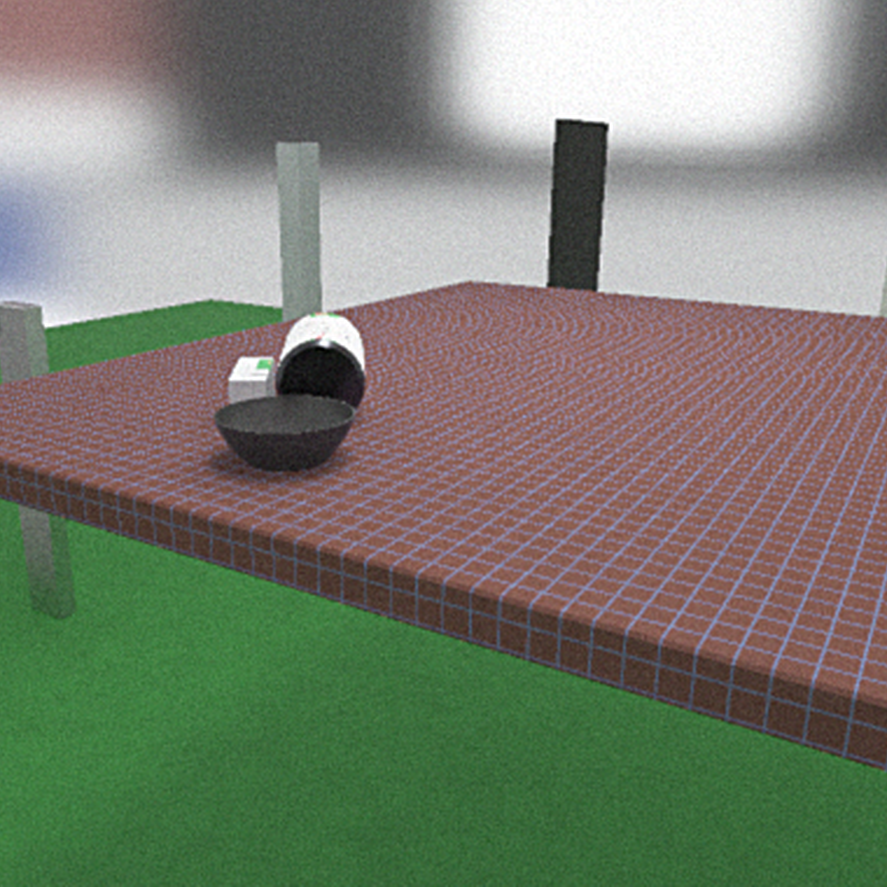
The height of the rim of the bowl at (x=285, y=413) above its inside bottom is 3 cm.
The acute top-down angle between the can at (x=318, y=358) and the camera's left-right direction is 84°.
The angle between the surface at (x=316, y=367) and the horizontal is 90°.
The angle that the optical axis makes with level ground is 18°.
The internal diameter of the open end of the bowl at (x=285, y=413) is 9 cm.
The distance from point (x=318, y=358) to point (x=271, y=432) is 12 cm.
